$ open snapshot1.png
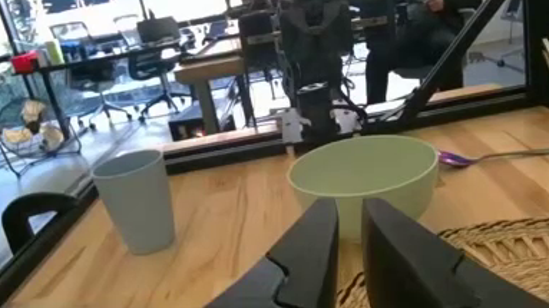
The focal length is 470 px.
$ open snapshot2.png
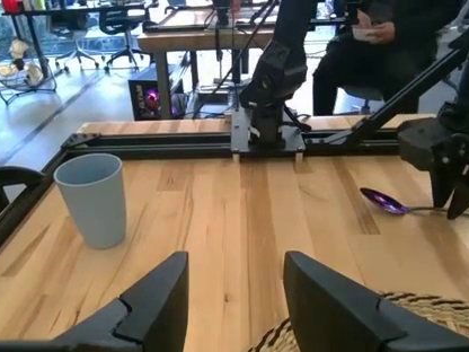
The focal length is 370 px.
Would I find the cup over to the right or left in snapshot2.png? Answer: left
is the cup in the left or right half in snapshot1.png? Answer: left
